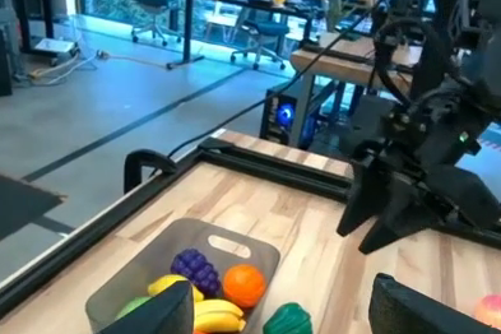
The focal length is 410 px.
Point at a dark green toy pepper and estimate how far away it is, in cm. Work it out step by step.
Position in the image: (286, 329)
Edge pixels: (263, 332), (310, 319)
Apparent size = sqrt((310 - 263)^2 + (332 - 319)^2) = 49 px
True size ≈ 5.4 cm
Depth = focal length * true size / apparent size = 410 * 5.4 / 49 = 45.2 cm
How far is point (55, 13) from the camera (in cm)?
497.8
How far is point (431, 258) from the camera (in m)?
0.66
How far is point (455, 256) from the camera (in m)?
0.68
